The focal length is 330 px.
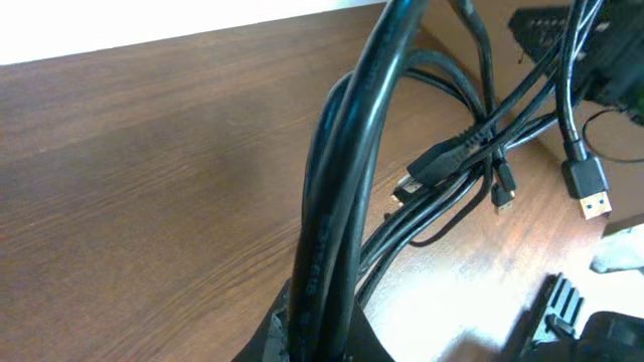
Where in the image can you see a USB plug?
[593,199]

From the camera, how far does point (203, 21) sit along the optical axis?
580 millimetres

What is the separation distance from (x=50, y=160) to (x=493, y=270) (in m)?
0.678

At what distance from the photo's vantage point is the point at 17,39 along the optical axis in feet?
1.374

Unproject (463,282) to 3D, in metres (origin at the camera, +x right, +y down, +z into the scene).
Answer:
(0.230, 0.165, 0.533)

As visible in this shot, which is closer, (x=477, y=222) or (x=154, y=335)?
(x=154, y=335)

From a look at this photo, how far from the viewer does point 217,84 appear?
0.548 meters

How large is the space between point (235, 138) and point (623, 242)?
2312mm

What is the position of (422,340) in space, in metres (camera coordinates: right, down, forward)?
(0.139, 0.222, 0.454)

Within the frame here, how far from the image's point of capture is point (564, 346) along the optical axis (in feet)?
1.411

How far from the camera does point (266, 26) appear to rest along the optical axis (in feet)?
2.209

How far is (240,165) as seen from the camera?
486mm

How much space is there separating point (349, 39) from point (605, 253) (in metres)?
2.123

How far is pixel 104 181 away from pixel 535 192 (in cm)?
82.3

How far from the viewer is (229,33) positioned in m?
0.621

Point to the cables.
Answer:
[346, 172]

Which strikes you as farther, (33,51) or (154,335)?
(33,51)

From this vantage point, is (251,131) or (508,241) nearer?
(251,131)

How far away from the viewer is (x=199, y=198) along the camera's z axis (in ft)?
1.438
